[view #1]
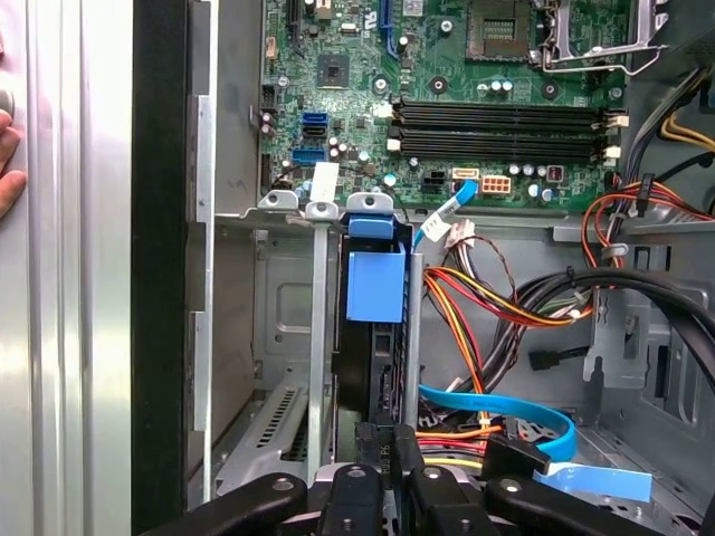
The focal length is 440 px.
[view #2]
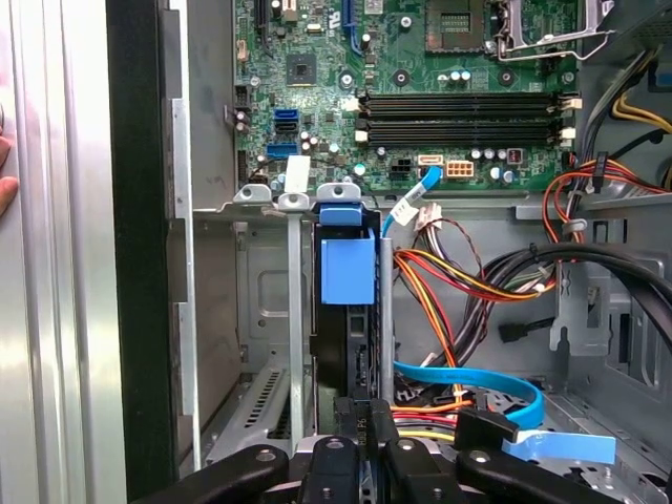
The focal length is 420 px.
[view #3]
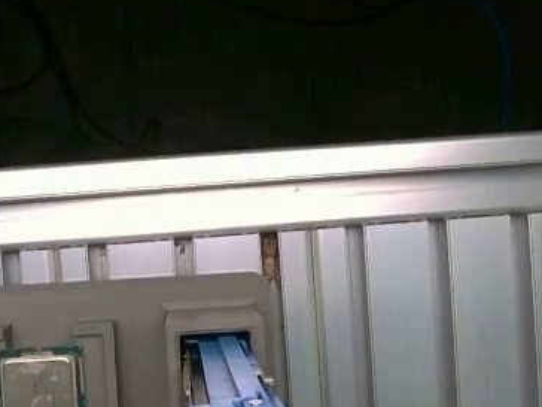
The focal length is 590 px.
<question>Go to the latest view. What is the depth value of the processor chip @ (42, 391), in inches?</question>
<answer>~9.4 inches.</answer>
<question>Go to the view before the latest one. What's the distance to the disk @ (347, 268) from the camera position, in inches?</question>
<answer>~6.5 inches.</answer>
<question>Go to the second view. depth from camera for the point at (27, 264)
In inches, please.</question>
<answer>~13.0 inches.</answer>
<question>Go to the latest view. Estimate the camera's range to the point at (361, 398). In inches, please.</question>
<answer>~11.0 inches.</answer>
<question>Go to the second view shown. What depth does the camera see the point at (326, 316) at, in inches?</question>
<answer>~6.7 inches.</answer>
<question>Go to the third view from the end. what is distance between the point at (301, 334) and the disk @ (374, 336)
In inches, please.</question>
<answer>~6.4 inches.</answer>
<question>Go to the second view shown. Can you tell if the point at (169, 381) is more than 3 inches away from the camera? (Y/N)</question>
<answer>Y.</answer>
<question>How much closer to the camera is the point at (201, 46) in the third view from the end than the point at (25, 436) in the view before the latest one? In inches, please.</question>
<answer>7.3 inches.</answer>
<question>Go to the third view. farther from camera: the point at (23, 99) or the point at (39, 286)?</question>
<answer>The point at (23, 99).</answer>
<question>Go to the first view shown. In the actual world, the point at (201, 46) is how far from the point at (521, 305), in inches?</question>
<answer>~8.6 inches.</answer>
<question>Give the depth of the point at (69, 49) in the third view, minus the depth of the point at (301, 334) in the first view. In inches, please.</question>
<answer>29.7 inches.</answer>
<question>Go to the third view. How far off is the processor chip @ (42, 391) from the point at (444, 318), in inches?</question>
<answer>~7.4 inches.</answer>
